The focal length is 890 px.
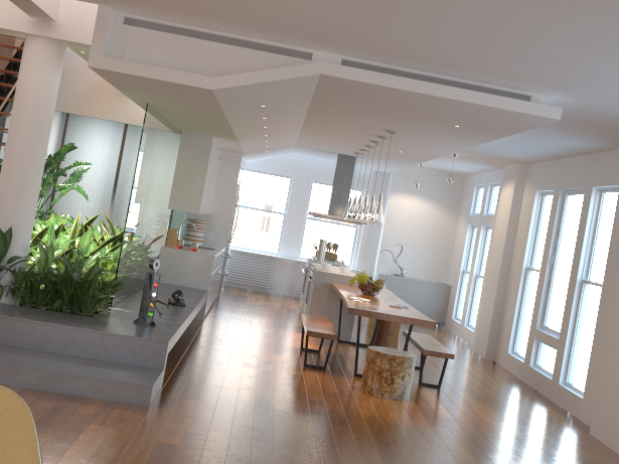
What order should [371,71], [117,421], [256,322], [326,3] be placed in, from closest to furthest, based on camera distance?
[326,3], [117,421], [371,71], [256,322]

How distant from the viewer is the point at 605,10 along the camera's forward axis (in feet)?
13.5

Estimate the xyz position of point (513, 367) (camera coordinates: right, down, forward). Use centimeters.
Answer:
(256, 170, 1107)

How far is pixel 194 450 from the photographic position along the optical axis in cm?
544

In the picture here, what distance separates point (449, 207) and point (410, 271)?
134cm

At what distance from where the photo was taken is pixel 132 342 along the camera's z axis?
6895 millimetres

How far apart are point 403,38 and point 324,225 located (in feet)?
36.0

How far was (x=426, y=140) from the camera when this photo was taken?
955 centimetres

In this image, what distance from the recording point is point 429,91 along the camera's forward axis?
21.1ft

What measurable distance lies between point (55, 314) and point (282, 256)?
9175 mm

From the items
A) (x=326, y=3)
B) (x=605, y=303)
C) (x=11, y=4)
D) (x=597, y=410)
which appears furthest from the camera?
(x=605, y=303)

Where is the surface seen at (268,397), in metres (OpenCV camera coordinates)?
(-0.33, 1.34, 7.30)

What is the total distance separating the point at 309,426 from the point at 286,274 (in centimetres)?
987

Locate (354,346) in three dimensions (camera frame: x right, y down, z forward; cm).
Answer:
(57, 143, 1112)

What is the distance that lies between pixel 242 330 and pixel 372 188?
6109 mm

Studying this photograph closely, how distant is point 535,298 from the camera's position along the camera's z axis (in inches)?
419

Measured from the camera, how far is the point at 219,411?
6.54m

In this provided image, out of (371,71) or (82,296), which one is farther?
(82,296)

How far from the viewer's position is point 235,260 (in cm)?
1622

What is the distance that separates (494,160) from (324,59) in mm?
6204

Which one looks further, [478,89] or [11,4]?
[11,4]

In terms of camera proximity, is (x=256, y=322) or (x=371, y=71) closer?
(x=371, y=71)

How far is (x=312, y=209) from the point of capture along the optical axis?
1649 centimetres
